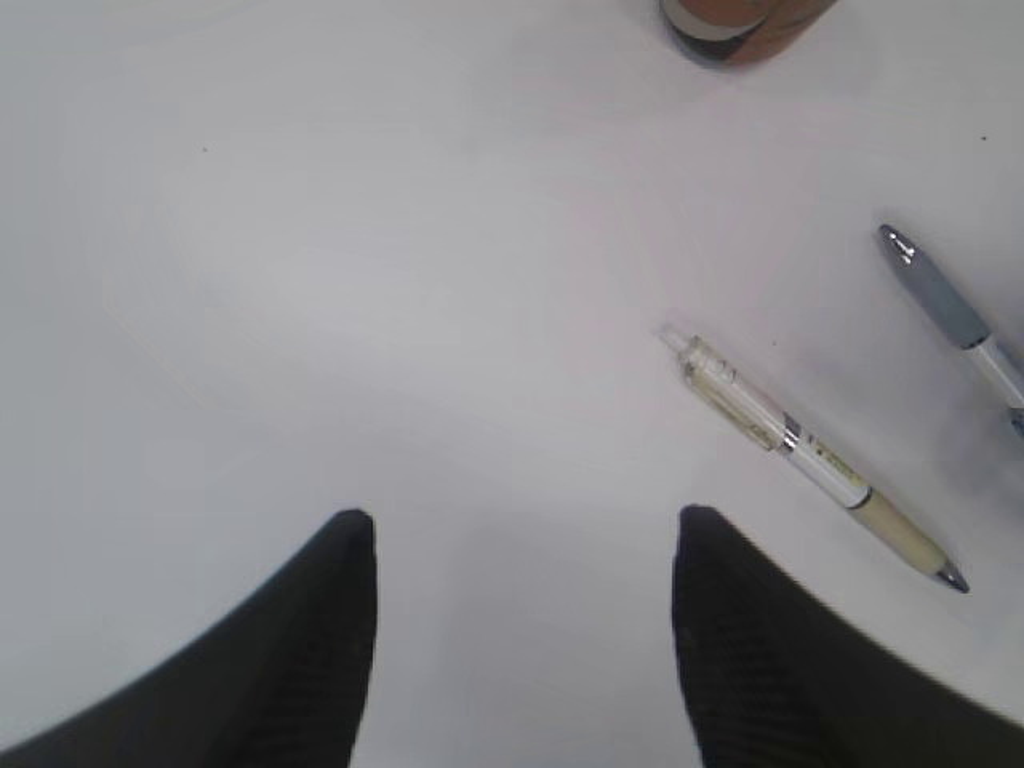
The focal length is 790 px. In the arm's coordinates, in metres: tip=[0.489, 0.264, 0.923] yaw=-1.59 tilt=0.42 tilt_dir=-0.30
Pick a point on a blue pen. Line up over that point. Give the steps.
Blue pen: pixel (951, 311)
Going straight down, the gripper lands at: (464, 464)
Error right in the image ~ 0.178 m
Error up in the image ~ 0.057 m
Image right, in the arm's axes = (cos(yaw), sin(yaw)) = (cos(-1.59), sin(-1.59)) = (-0.019, -1.000)
Image up, in the arm's axes = (-sin(yaw), cos(yaw)) = (1.000, -0.019)
Move = error right * image right + error up * image up = 0.178 * (-0.019, -1.000) + 0.057 * (1.000, -0.019) = (0.054, -0.179) m
Target = tip + move = (0.489, 0.264) + (0.054, -0.179) = (0.543, 0.085) m
Length of the move = sqrt(0.054**2 + (-0.179)**2) = 0.187 m
Lined up before the move (within 0.02 m)? 0.187 >= 0.02, so no
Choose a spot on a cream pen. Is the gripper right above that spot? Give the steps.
Cream pen: pixel (808, 456)
Going straight down, the gripper lands at: (464, 464)
Error right in the image ~ 0.122 m
Error up in the image ~ 0.004 m
Image right, in the arm's axes = (cos(yaw), sin(yaw)) = (cos(-1.59), sin(-1.59)) = (-0.019, -1.000)
Image up, in the arm's axes = (-sin(yaw), cos(yaw)) = (1.000, -0.019)
Move = error right * image right + error up * image up = 0.122 * (-0.019, -1.000) + 0.004 * (1.000, -0.019) = (0.002, -0.122) m
Target = tip + move = (0.489, 0.264) + (0.002, -0.122) = (0.491, 0.142) m
Length of the move = sqrt(0.002**2 + (-0.122)**2) = 0.122 m
Lined up (within 0.02 m)? 0.122 >= 0.02, so no
